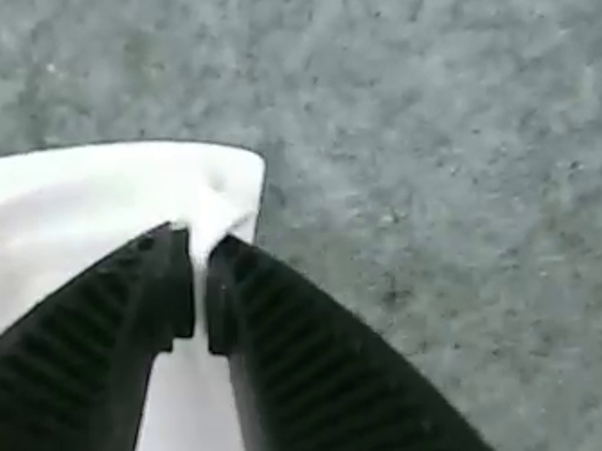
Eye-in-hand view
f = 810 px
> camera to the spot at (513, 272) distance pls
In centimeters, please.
~13.7 cm
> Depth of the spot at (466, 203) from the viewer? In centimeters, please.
~13.1 cm
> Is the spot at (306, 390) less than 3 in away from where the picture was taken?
nope
